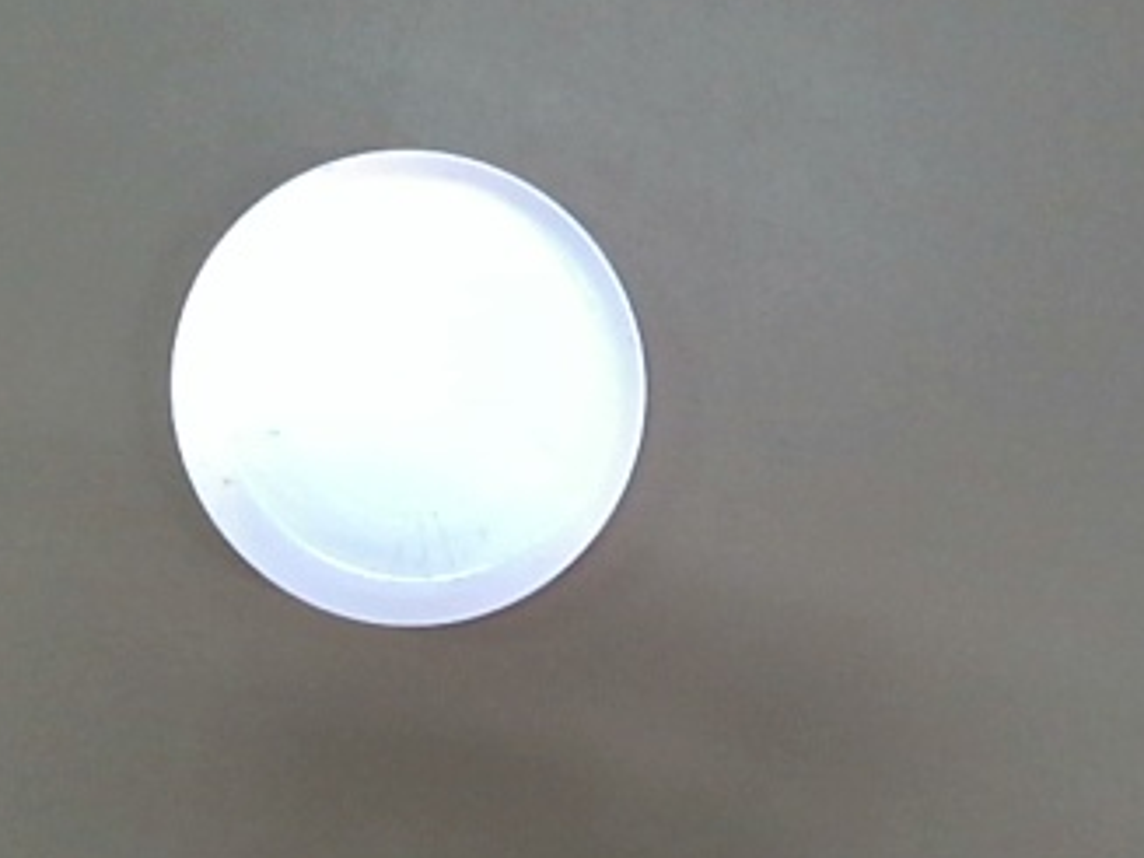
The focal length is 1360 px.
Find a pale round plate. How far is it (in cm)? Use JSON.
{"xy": [407, 386], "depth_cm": 54.3}
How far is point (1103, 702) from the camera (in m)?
0.545
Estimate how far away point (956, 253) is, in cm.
53.0
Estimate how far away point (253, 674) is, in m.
0.562
